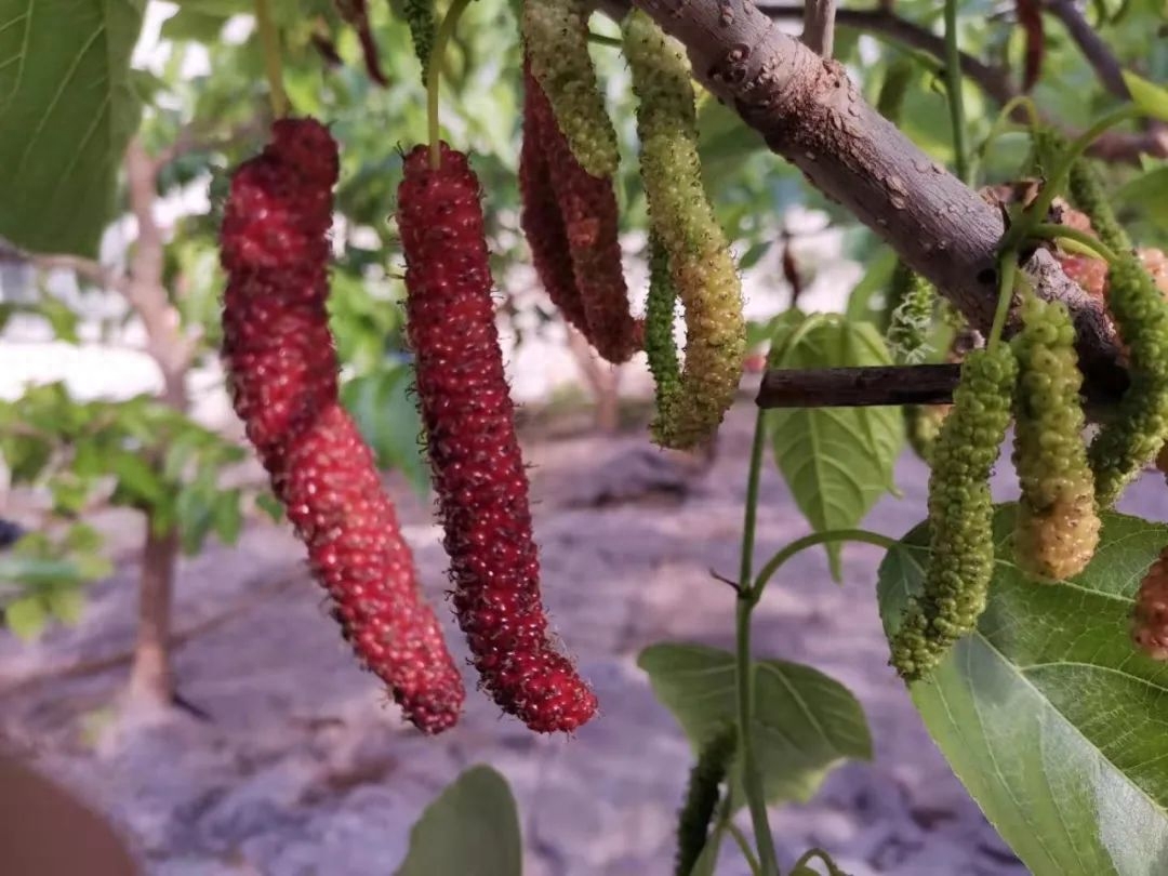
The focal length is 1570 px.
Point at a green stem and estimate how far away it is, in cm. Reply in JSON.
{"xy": [1062, 176], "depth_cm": 25.4}
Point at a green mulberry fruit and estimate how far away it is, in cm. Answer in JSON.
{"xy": [687, 236], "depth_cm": 24.4}
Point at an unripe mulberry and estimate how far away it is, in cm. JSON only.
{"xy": [318, 423], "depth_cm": 22.2}
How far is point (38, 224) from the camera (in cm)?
35.2
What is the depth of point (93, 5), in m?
0.316
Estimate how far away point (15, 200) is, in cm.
34.0
